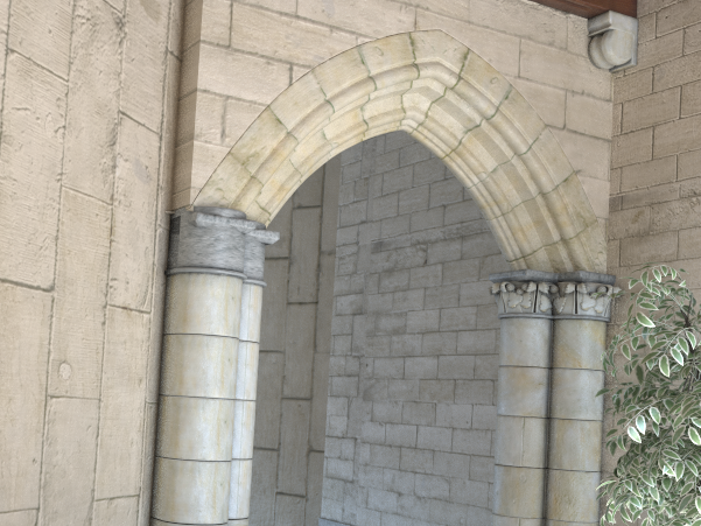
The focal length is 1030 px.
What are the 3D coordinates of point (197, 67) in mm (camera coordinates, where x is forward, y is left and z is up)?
(3937, 578, 736)

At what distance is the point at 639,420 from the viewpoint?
347 cm

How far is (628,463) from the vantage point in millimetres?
3615

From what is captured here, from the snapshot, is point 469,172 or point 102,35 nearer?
point 102,35

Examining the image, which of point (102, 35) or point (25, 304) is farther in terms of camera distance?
point (102, 35)

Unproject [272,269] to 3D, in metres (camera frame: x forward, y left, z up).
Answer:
(7.37, 0.56, -0.05)

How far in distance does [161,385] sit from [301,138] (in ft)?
3.68

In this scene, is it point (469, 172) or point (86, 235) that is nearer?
point (86, 235)

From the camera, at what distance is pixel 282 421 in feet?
23.4

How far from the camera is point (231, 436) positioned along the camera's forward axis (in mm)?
3837

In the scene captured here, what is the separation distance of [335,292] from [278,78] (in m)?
3.11

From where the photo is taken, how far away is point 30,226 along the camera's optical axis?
3.11m

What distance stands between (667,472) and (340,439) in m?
3.62

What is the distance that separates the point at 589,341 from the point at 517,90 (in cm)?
118

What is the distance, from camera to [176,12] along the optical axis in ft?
13.3

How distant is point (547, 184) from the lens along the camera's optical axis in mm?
4796

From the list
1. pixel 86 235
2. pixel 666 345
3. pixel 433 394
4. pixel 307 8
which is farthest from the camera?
pixel 433 394

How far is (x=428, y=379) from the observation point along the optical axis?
6.03 meters

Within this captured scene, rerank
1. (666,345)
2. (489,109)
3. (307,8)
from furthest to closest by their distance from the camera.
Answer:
(489,109), (307,8), (666,345)

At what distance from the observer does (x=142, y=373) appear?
149 inches

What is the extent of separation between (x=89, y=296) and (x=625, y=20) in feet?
9.50

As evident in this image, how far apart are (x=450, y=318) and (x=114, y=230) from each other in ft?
9.03

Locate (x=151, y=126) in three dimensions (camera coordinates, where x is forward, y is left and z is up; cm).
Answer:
(385, 74, 51)
